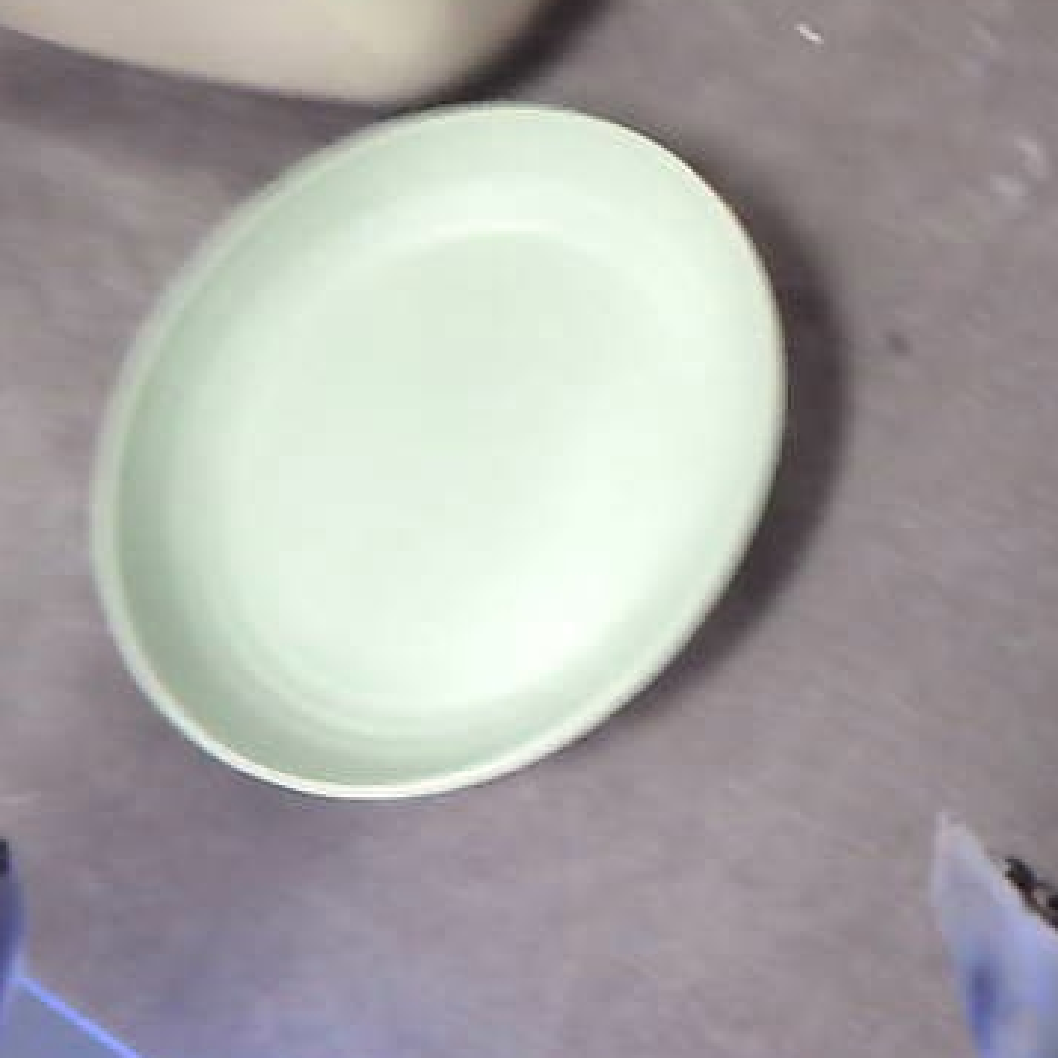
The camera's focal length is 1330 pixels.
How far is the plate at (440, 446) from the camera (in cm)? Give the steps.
Actual span ≈ 19.9 cm
Edge pixels: (168, 720), (707, 181)
Span in the image = √((707 − 168)² + (720 − 181)²) = 762 px
Distance = focal length × actual span ÷ span in the image = 1330 × 19.9 ÷ 762 = 34.7 cm
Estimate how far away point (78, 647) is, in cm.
41.3
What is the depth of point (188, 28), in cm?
40.0
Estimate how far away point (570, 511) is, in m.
0.357
